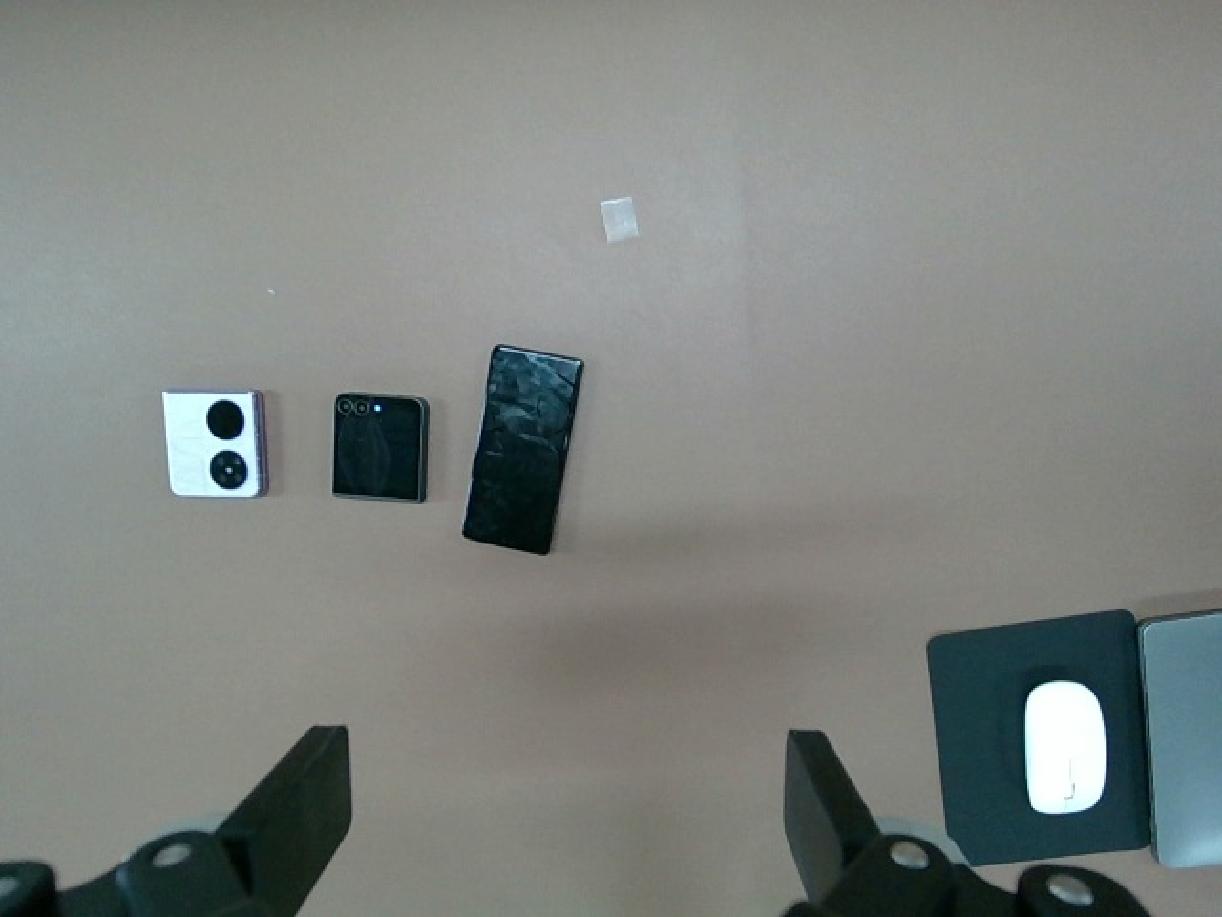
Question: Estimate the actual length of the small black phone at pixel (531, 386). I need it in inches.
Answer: 6.1

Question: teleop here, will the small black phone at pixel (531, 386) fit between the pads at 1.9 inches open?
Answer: no

